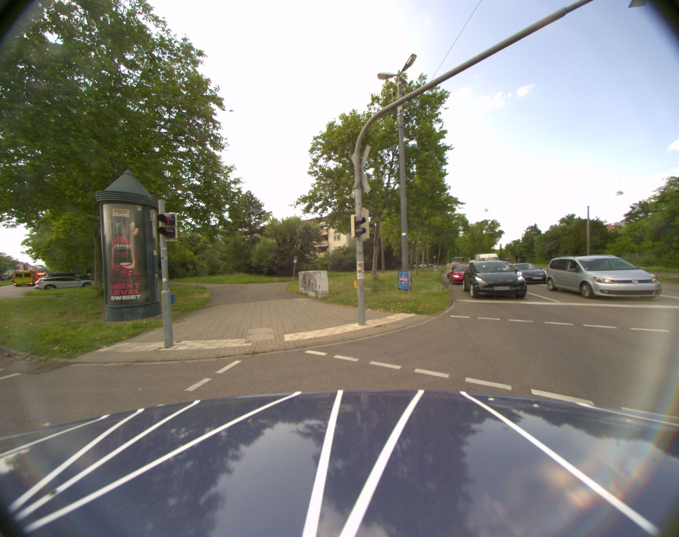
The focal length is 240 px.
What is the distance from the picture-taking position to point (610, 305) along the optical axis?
8.11 meters

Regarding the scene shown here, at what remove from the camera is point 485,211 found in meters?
30.1

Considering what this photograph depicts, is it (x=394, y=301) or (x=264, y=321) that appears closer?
(x=264, y=321)

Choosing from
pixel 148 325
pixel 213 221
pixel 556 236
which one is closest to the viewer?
pixel 148 325

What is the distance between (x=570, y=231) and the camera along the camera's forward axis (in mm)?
51186

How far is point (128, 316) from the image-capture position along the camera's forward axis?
8.08 meters

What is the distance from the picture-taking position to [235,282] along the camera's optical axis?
26.2 metres

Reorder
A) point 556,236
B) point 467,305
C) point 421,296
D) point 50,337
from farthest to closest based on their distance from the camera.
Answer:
1. point 556,236
2. point 421,296
3. point 467,305
4. point 50,337

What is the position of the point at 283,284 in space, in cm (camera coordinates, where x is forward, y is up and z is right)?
(2479, -135, -599)

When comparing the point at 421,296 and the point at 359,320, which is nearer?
the point at 359,320

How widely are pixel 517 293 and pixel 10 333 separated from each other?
1662cm

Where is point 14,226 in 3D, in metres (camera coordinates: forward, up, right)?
(15.17, 2.80, -20.75)

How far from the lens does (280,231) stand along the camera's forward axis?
94.0 ft

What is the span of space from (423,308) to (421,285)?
7.67 meters

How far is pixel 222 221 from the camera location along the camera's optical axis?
16.4m

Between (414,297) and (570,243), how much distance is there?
2320 inches

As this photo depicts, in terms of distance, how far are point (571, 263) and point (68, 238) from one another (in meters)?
43.8

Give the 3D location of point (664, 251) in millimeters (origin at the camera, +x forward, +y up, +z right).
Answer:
(23440, 1960, 31835)

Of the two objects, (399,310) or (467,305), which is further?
(467,305)

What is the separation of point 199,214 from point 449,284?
18333mm

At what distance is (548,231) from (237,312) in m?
71.7

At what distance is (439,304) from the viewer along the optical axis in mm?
8878

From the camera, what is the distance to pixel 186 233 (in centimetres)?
2253
